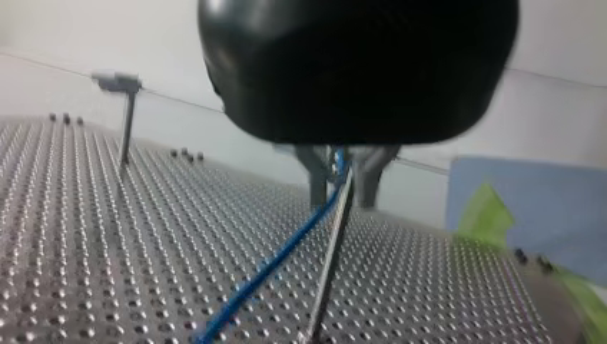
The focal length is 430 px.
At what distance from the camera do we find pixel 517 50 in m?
1.129

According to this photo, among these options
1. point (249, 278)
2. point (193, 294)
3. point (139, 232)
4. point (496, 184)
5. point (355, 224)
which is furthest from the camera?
point (496, 184)

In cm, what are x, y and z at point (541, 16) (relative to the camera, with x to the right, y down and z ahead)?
(59.0, -42.7, 110.2)

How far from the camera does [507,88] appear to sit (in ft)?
3.753

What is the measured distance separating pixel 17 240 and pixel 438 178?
0.914m

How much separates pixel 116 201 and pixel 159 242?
0.103 metres

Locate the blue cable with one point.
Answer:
(287, 251)

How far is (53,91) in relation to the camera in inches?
52.73

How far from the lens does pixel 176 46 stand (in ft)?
4.842

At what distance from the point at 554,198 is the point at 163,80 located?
1233 millimetres

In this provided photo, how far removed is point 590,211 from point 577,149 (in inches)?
14.13

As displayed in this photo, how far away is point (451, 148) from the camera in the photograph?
3.953ft

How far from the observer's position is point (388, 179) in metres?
1.098

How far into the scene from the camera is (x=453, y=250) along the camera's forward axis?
0.548 m

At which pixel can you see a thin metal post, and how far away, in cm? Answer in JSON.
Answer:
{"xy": [329, 264], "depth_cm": 26.4}

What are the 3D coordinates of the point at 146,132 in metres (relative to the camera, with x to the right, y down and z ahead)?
(-0.471, -0.154, 1.269)

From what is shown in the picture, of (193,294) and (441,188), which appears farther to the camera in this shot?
(441,188)

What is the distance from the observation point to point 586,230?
0.771 m

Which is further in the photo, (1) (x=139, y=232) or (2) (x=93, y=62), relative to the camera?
(2) (x=93, y=62)
